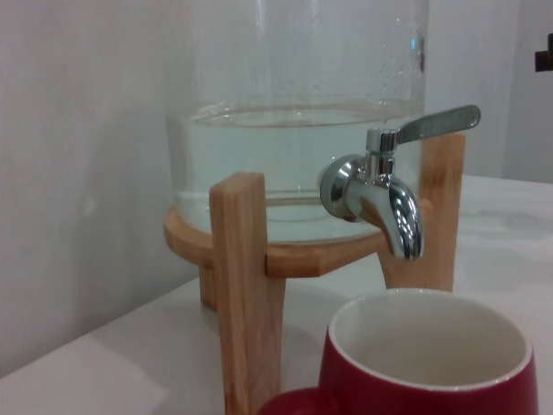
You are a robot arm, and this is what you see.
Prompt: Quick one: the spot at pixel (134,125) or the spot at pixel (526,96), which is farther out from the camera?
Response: Looks like the spot at pixel (526,96).

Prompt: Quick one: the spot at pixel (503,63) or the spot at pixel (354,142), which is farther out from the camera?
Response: Looks like the spot at pixel (503,63).

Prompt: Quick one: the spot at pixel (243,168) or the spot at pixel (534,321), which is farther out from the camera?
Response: Looks like the spot at pixel (534,321).

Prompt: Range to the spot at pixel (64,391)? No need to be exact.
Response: Around 34 cm.

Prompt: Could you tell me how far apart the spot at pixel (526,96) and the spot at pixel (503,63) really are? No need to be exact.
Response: Around 9 cm.

